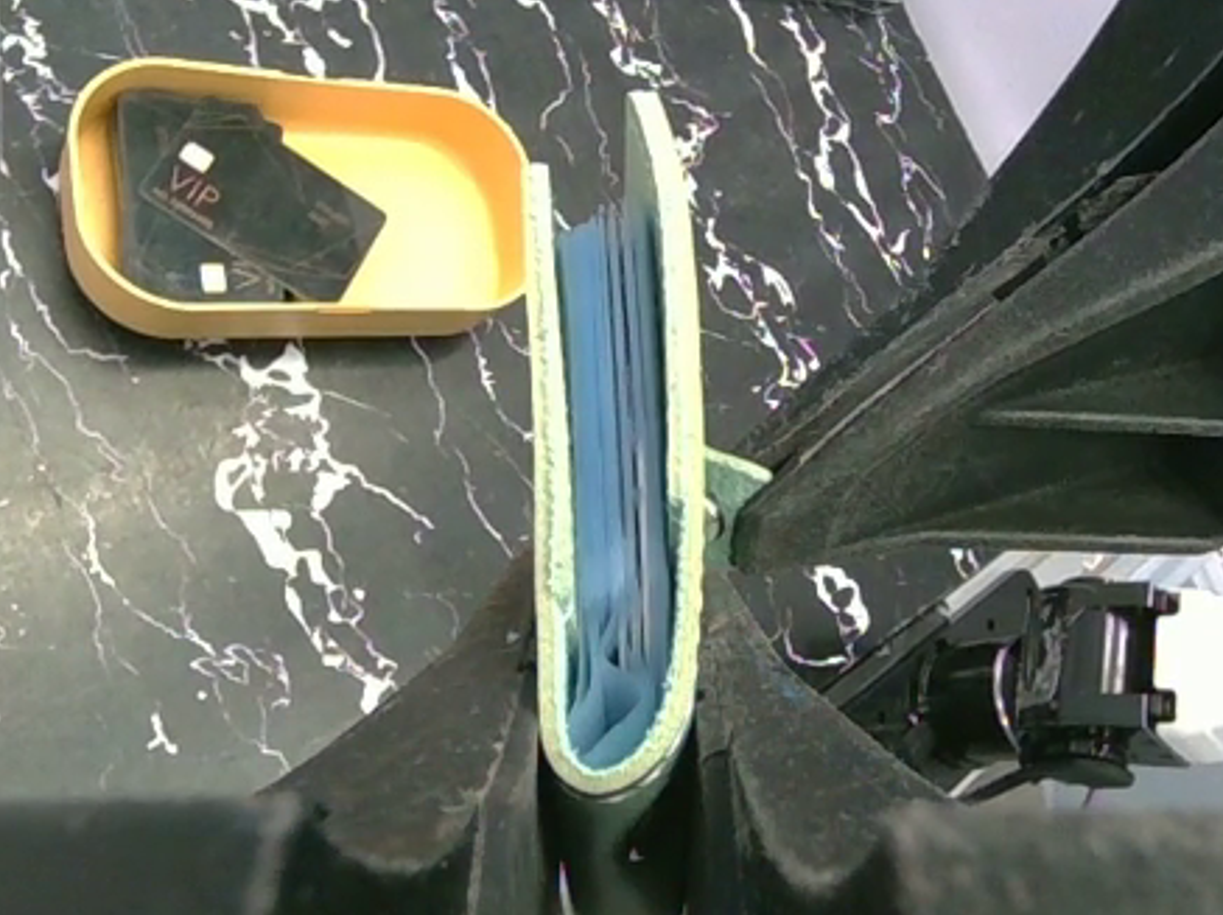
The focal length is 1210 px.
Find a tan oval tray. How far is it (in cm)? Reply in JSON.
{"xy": [415, 144], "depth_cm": 54.3}
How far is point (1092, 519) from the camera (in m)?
0.173
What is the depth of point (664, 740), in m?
0.091
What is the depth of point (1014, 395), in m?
0.157
